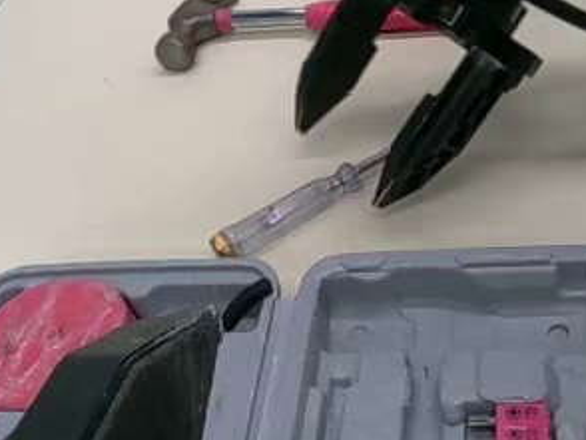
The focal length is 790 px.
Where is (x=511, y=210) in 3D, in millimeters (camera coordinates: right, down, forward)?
(89, -4, 311)

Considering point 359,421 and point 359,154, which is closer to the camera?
point 359,421

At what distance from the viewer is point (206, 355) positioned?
9.7 centimetres

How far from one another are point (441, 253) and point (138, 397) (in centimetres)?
21.3

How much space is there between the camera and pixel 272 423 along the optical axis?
24.8 cm

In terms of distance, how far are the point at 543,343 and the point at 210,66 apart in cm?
25.1

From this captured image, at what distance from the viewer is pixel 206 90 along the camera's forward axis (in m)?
0.418

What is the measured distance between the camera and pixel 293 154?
36.7 centimetres

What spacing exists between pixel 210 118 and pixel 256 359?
165mm

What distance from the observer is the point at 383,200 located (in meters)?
0.323

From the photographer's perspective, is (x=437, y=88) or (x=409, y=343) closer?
(x=409, y=343)

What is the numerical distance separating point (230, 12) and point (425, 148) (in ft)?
0.599

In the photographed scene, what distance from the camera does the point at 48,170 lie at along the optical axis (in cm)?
40.0

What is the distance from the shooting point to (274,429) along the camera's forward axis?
0.808 ft

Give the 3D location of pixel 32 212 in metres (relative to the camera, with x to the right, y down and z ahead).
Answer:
(-0.115, -0.003, 0.379)

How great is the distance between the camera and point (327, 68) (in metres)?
0.335

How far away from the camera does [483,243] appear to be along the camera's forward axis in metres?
0.302

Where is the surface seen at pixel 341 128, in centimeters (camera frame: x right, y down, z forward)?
(2.4, -4.3, 37.2)

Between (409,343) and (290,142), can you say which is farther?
(290,142)

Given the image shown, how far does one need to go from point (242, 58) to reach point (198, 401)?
1.162 ft

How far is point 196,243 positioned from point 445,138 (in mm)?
112
